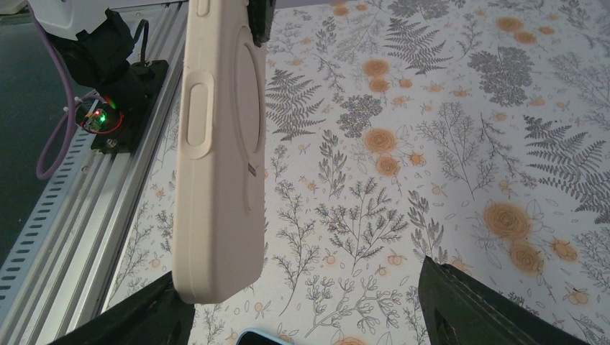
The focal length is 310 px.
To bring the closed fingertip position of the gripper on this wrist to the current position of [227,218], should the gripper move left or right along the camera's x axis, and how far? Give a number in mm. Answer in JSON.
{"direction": "left", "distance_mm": 25}

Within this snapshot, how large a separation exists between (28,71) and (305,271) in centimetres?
68.1

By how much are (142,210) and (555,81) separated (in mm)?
592

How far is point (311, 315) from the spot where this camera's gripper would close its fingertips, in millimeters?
237

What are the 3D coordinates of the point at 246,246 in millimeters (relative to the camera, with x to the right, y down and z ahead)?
(-22, 26, 113)

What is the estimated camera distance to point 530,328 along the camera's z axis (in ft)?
0.19

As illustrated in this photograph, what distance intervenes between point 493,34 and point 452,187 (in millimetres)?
307

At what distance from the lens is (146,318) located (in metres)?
0.07

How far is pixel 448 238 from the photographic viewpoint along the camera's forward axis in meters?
0.33

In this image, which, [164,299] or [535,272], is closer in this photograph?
[164,299]

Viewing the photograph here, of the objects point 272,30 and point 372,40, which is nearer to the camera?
point 372,40

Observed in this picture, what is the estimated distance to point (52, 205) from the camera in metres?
0.42

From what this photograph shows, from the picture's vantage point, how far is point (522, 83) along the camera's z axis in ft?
1.42

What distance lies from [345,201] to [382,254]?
0.07 metres

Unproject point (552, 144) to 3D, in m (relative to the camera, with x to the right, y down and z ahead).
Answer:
(0.303, -0.037, 0.376)

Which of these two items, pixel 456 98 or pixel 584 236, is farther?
pixel 456 98

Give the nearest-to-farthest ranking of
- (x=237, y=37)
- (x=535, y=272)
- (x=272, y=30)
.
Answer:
(x=237, y=37)
(x=535, y=272)
(x=272, y=30)

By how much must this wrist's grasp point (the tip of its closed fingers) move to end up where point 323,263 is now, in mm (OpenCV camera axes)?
(16, 61, 239)

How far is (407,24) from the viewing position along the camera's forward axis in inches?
21.17

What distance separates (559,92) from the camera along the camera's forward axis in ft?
1.37

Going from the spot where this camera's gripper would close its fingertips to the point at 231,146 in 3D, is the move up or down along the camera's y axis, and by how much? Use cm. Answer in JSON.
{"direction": "up", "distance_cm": 4.3}

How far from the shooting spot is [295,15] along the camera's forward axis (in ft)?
1.96

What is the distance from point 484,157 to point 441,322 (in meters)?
0.35

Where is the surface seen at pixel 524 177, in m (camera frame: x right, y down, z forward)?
(0.255, 0.002, 0.358)

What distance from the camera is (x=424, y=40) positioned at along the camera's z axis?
50.9 cm

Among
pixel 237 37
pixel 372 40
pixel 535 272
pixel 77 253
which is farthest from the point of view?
pixel 372 40

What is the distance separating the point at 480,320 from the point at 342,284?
10.35 inches
